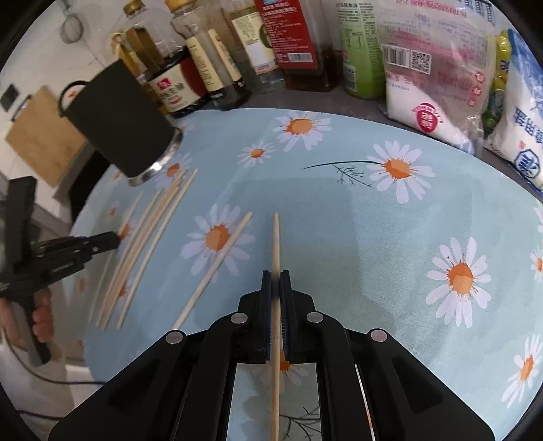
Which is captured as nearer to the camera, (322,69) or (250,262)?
(250,262)

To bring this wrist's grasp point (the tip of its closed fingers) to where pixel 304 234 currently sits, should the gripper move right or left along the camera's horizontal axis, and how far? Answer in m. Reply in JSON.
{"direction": "right", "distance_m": 0.022}

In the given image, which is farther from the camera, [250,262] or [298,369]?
[250,262]

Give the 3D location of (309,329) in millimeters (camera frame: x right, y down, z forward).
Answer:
(15, 41, 75)

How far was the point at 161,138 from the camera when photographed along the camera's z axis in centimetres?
24.0

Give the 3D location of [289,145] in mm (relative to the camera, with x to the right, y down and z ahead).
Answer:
(18, -77, 188)

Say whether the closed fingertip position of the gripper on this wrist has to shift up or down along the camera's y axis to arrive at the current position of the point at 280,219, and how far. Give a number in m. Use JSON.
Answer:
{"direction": "up", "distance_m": 0.041}

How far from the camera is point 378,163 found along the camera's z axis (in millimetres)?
149

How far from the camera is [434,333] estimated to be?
85mm

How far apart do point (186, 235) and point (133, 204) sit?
13.1 centimetres

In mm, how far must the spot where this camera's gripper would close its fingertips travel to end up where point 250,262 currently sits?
26

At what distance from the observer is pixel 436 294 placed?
95mm

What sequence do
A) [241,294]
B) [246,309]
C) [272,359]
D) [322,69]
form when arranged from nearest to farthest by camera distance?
1. [246,309]
2. [272,359]
3. [241,294]
4. [322,69]

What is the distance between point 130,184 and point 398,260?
0.342 meters

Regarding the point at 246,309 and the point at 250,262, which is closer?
the point at 246,309

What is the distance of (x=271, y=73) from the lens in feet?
0.748

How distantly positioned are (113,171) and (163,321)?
35.6 centimetres

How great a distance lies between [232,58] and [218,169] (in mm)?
166

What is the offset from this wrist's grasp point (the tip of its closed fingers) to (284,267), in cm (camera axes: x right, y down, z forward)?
(0.8, -0.9, 0.8)

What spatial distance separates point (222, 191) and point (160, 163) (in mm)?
136

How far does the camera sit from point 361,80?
172 millimetres

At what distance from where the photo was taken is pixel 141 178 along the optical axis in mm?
249

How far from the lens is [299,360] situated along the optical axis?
0.066 meters

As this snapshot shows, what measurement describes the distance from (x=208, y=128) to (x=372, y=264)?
0.256 metres

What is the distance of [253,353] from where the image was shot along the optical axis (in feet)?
0.214

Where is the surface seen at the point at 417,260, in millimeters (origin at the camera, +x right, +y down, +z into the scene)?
(95, 22, 109)

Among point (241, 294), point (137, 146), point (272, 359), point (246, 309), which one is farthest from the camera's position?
point (137, 146)
